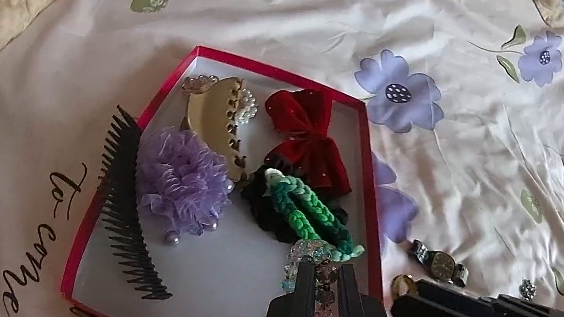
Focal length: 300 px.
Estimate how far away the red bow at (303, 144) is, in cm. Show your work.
Real span ≈ 6.1 cm
Edges: (269, 152), (331, 139)
Span in the image = sqrt((331 - 269)^2 + (152 - 139)^2) = 63 px
Depth = focal length * real span / span in the image = 300 * 6.1 / 63 = 29.0 cm
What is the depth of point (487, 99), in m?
0.541
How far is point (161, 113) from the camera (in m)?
0.241
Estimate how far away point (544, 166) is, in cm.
55.0
